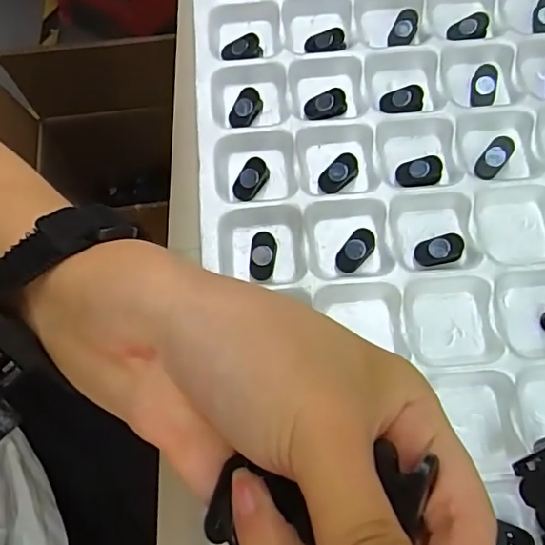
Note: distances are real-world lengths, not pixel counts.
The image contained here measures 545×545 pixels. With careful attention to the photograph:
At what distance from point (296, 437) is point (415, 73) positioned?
0.249 meters

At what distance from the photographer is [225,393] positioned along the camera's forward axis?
12.6 centimetres

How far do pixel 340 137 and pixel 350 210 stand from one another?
44 mm

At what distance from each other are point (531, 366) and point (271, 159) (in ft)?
0.534

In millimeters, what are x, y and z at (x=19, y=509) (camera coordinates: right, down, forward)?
(-143, 133, 306)

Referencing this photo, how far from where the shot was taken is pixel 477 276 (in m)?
0.255

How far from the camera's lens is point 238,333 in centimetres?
13.0

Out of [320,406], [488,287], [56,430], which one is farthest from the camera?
[56,430]

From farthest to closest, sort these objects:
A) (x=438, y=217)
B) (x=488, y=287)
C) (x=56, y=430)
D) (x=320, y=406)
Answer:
(x=56, y=430) > (x=438, y=217) > (x=488, y=287) > (x=320, y=406)

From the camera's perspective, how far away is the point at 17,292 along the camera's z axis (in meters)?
0.168

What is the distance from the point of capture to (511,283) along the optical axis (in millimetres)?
262

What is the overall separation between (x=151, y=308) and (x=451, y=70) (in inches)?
9.73

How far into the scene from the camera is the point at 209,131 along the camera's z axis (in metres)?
0.283

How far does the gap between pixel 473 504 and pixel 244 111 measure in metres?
0.229

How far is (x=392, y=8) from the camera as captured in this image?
1.056ft

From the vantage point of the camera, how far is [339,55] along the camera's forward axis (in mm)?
303

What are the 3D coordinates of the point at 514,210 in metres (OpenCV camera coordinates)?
(0.124, -0.032, 0.278)

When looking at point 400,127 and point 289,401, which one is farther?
point 400,127

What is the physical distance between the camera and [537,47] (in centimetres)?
30.6

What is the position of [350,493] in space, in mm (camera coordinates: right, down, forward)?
(16, 46, 114)

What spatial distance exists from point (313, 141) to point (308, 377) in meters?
0.193

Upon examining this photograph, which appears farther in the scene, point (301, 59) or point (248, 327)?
point (301, 59)

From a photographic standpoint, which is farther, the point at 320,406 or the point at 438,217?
the point at 438,217
